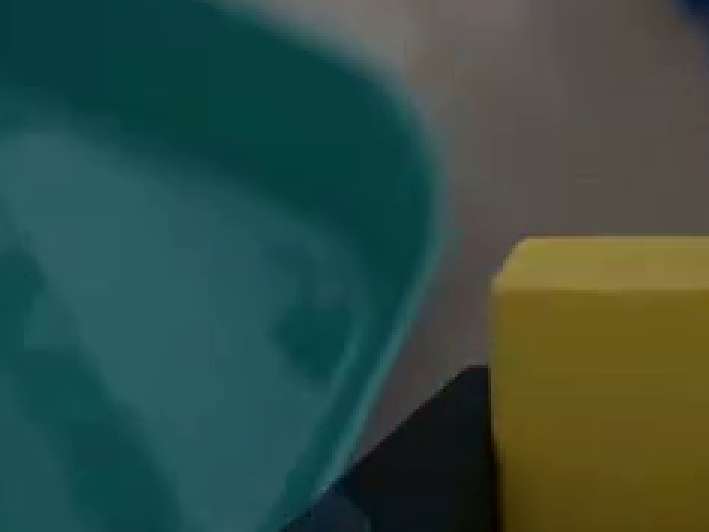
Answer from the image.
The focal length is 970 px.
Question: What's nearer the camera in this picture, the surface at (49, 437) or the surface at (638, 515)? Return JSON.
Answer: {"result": "surface at (638, 515)"}

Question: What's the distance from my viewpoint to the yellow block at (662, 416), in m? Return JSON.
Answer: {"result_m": 0.081}

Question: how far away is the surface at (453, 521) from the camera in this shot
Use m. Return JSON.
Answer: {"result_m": 0.073}

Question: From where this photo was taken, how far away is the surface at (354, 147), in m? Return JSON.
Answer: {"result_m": 0.307}

